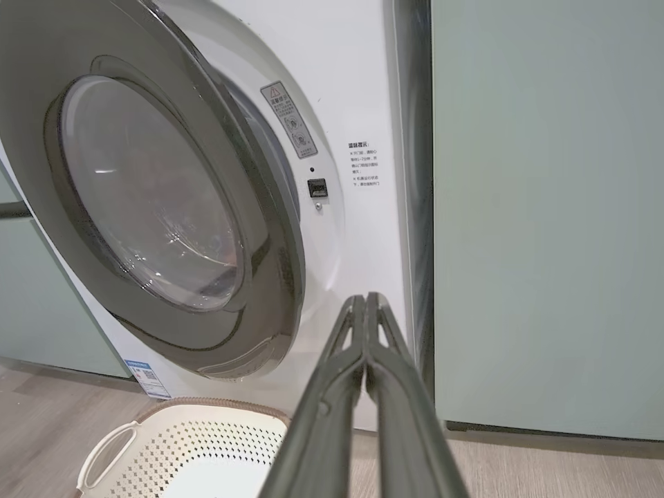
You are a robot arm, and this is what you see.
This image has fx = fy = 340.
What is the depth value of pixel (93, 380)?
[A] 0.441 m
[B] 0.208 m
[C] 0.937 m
[C] 0.937 m

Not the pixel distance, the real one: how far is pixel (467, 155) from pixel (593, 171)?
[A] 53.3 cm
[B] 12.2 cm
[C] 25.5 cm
[B] 12.2 cm

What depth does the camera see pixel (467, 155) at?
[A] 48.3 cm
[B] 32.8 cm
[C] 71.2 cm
[B] 32.8 cm

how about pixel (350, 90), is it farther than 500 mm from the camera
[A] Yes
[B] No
[B] No

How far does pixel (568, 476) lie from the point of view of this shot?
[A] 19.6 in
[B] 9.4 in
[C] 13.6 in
[A] 19.6 in

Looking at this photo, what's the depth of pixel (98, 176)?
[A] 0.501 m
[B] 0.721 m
[A] 0.501 m

